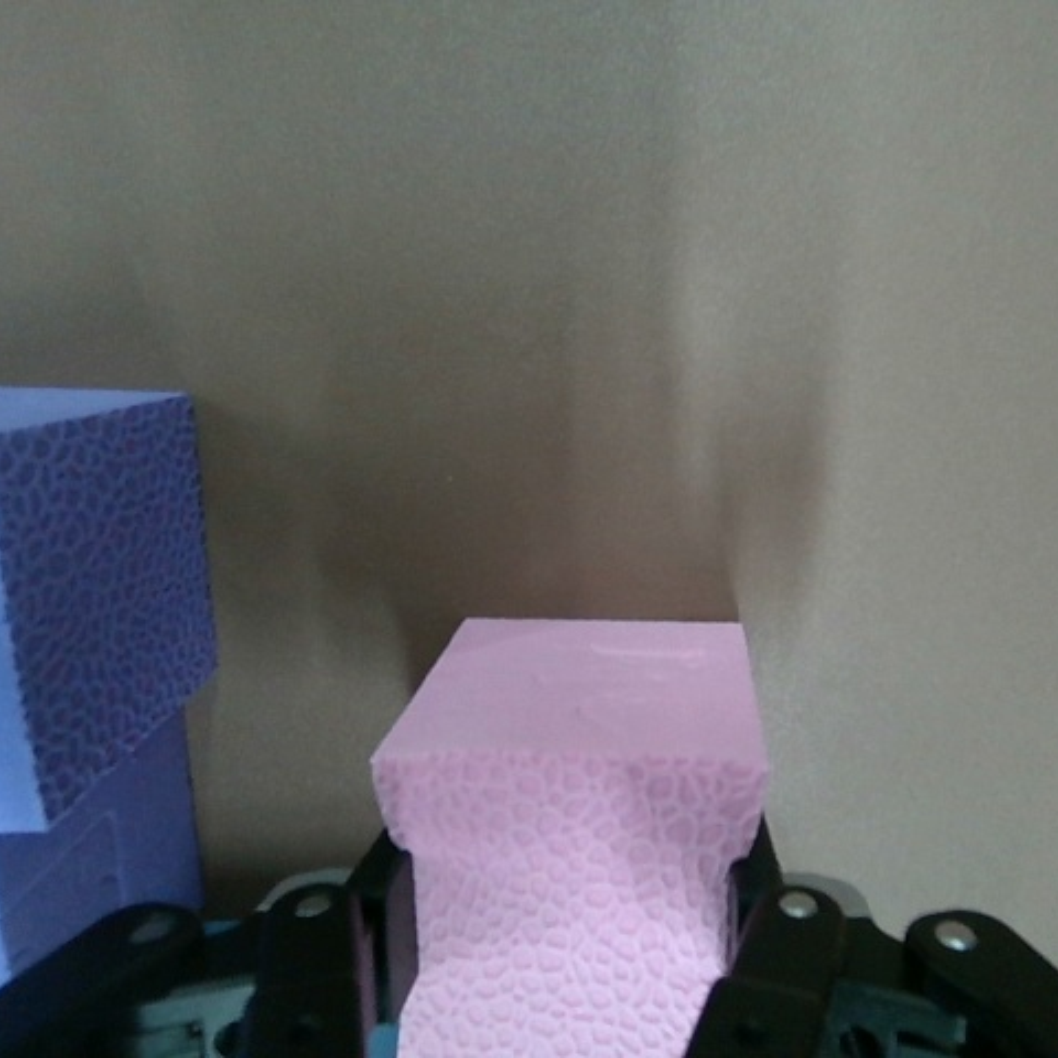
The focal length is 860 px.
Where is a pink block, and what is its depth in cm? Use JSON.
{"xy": [571, 770], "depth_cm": 12.4}
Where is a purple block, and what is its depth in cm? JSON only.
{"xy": [67, 605], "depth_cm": 13.0}
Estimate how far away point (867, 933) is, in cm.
11.8
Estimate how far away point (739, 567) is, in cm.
18.0
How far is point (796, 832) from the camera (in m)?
0.197
